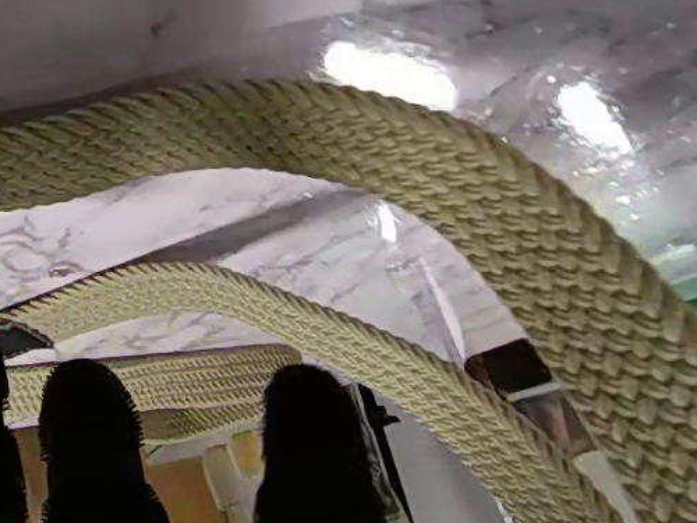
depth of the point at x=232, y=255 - 29 centimetres
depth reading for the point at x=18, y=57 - 13 centimetres
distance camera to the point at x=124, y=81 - 15 centimetres
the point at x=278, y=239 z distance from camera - 29 centimetres
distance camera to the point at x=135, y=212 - 22 centimetres
